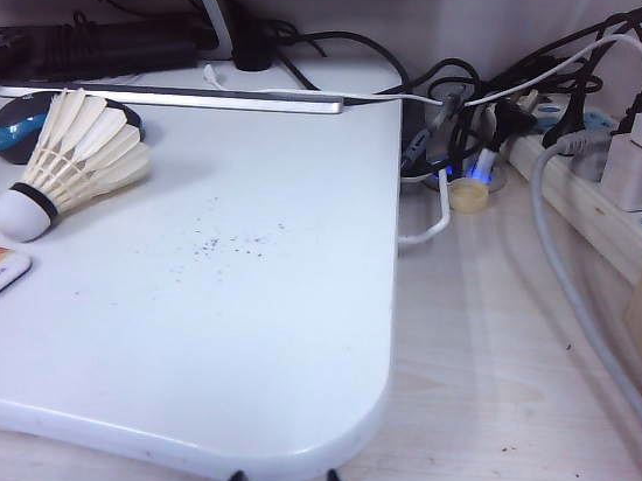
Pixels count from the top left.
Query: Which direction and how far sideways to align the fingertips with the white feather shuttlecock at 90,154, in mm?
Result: left: 135 mm
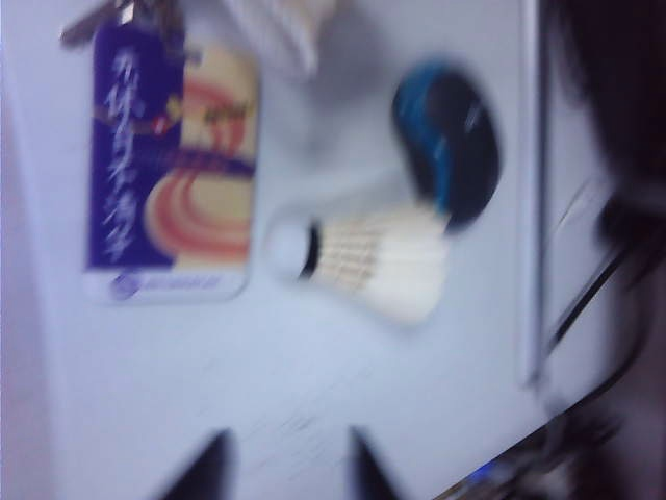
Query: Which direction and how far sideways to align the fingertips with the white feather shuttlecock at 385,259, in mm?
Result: right: 32 mm
